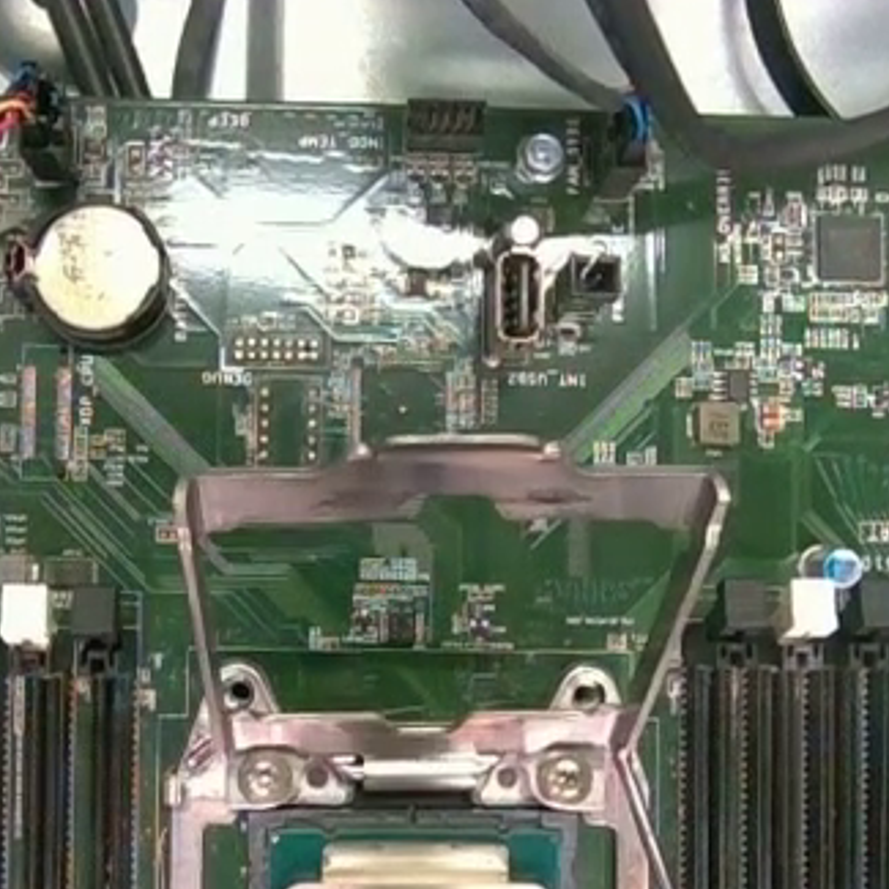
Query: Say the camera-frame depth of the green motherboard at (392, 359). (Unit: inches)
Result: approx. 6.9 in
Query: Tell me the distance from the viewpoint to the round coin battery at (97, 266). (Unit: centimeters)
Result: approx. 16.9 cm
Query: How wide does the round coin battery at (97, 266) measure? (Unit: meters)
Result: approx. 0.023 m
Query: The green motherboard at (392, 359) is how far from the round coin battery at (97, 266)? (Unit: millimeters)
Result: approx. 49 mm
